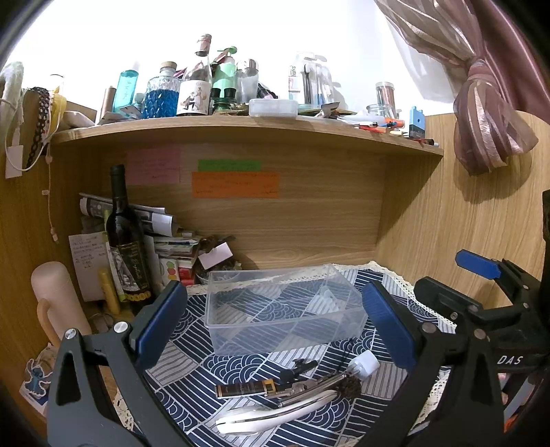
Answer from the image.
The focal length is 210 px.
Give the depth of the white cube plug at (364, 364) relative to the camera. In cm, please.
approx. 22.3 cm
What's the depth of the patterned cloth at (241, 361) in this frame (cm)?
approx. 26.4 cm
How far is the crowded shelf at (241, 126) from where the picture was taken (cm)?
approx. 25.5 cm
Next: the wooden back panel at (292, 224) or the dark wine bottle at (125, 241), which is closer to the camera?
the dark wine bottle
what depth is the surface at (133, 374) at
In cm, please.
approx. 4.1 cm
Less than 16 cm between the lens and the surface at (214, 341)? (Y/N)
N
